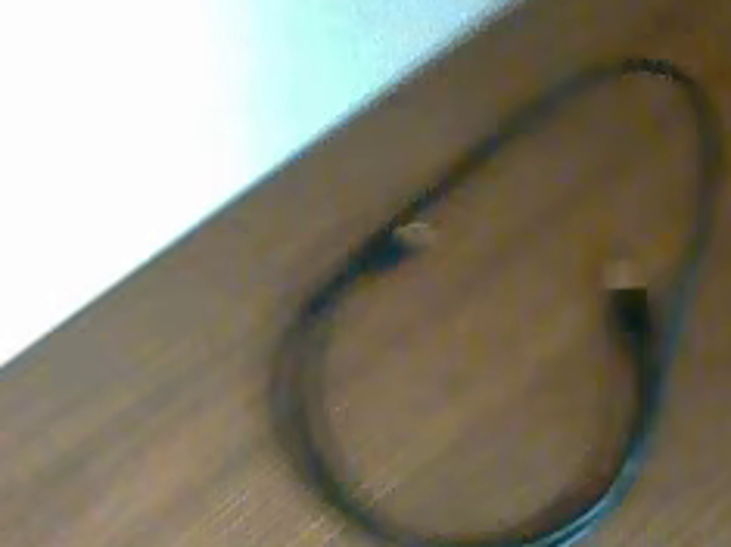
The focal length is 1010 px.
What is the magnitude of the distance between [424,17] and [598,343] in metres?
0.165

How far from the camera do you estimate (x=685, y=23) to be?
47.1cm

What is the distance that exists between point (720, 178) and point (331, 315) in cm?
17.7

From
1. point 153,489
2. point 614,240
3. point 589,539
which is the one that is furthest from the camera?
point 614,240

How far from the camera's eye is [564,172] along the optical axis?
44.1 centimetres

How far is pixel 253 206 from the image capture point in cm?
44.9

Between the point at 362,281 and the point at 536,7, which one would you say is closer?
the point at 362,281

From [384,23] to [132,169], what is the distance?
0.126 meters

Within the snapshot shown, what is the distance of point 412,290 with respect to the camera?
0.422 meters

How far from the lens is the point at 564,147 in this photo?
447 millimetres

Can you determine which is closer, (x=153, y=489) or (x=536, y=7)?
(x=153, y=489)

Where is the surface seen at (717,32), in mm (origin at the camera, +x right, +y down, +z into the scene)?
(164, -112, 467)

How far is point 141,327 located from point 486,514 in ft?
0.537

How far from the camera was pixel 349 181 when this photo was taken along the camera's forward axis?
17.71 inches

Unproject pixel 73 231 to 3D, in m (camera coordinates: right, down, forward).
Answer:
(-0.114, -0.016, 0.399)

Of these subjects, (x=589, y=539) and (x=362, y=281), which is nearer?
(x=589, y=539)

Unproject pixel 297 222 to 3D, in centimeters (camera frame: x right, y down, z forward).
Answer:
(-2.9, -2.2, 44.3)

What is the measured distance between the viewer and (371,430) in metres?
0.396

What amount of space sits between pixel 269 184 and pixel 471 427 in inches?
5.68

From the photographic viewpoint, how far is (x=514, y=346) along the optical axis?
405 mm

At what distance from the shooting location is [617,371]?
396mm

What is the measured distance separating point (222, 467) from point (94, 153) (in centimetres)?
12.9

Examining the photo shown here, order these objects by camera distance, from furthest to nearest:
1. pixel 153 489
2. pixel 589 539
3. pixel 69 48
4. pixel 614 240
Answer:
1. pixel 614 240
2. pixel 153 489
3. pixel 589 539
4. pixel 69 48
